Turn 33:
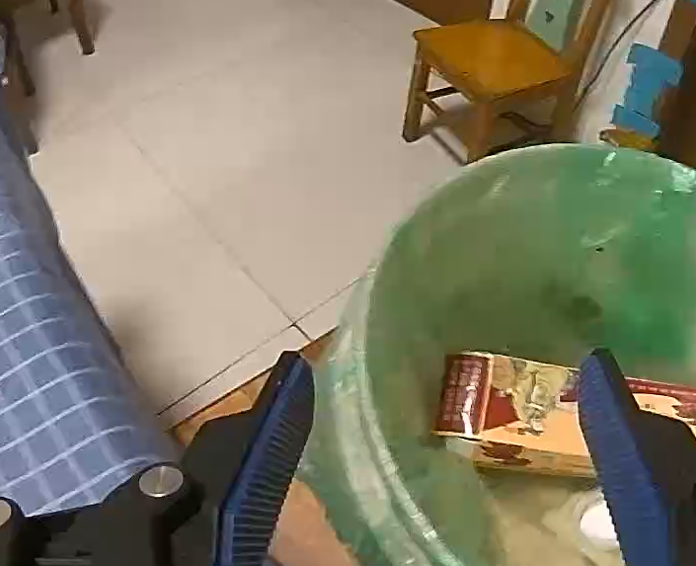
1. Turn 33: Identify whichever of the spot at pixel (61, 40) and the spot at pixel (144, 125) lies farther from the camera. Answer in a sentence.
The spot at pixel (61, 40) is more distant.
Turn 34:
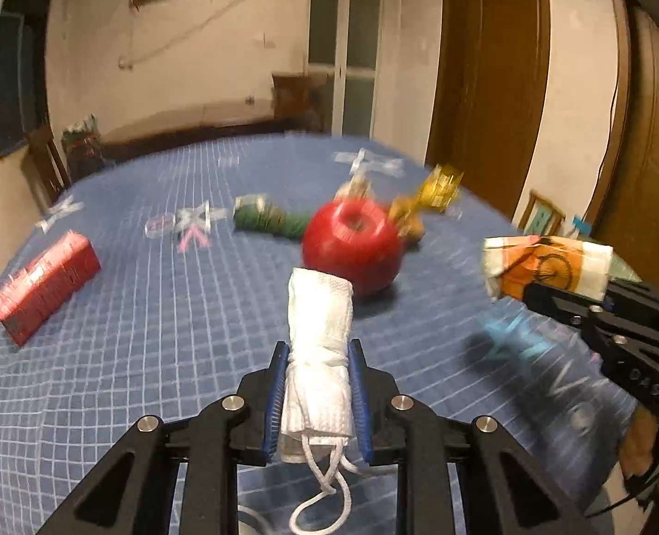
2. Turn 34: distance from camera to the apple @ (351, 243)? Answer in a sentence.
It's roughly 0.19m from the lens.
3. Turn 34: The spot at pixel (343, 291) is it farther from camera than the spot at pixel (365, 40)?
no
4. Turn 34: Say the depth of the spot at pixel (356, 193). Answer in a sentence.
It's roughly 0.30m from the lens.
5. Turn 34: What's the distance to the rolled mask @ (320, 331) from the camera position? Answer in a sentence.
I'd estimate 0.11m.
